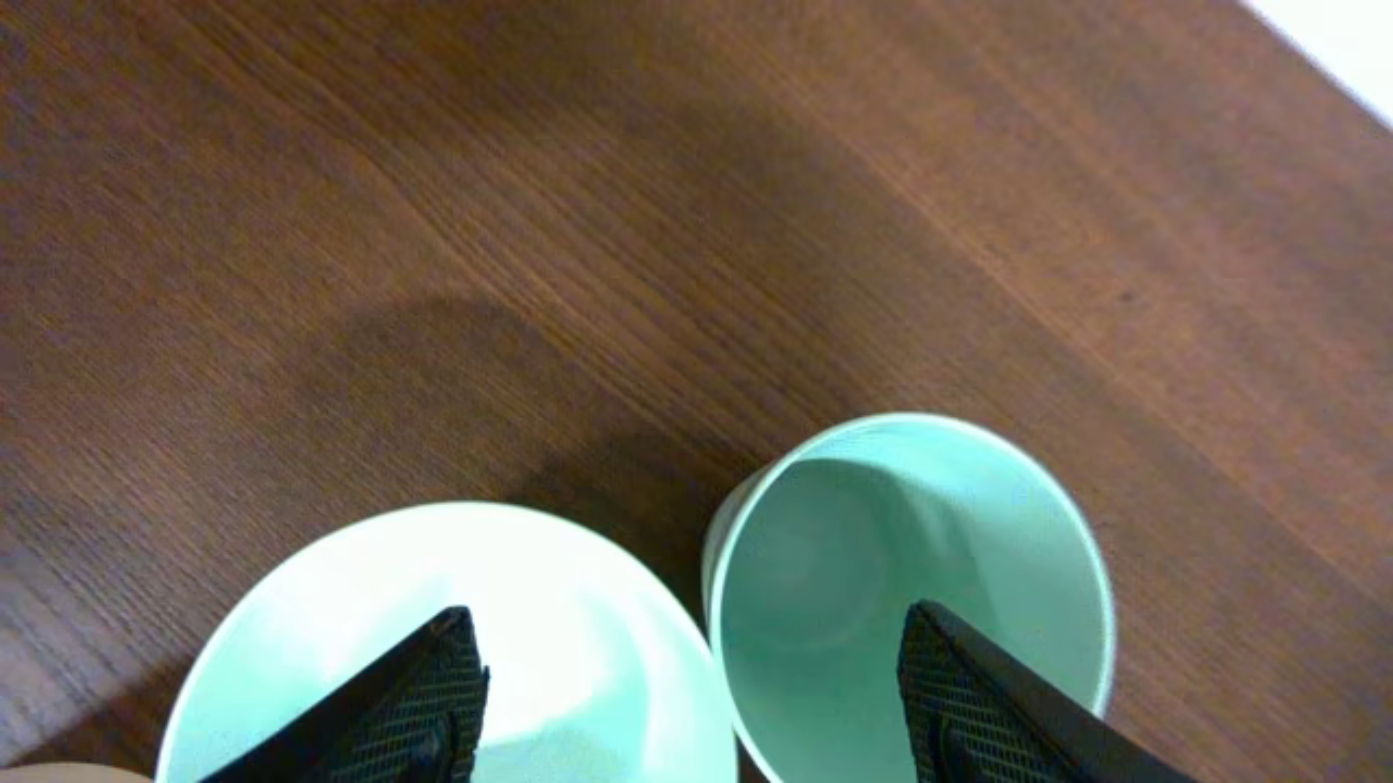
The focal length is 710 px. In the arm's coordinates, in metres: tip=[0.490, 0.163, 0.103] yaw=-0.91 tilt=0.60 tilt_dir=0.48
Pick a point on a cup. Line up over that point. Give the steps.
Cup: at (795, 586)
Spot straight below the gripper: (658, 578)
Gap right in the picture ≈ 0.044 m
Gap up in the picture ≈ -0.009 m
Picture right, in the arm's axes = (cos(yaw), sin(yaw)) = (cos(-0.91), sin(-0.91)) = (0.614, -0.790)
Picture up, in the arm's axes = (-sin(yaw), cos(yaw)) = (0.790, 0.614)
Move = gap right · picture right + gap up · picture up = 0.044 · (0.614, -0.790) + (-0.009) · (0.790, 0.614) = (0.020, -0.040) m
Goal = tip + move = (0.490, 0.163) + (0.020, -0.040) = (0.510, 0.123) m
Distance to move = √(0.020² + (-0.040)²) = 0.045 m
Already lined up (within 0.02 m)? 0.045 ≥ 0.02, so no
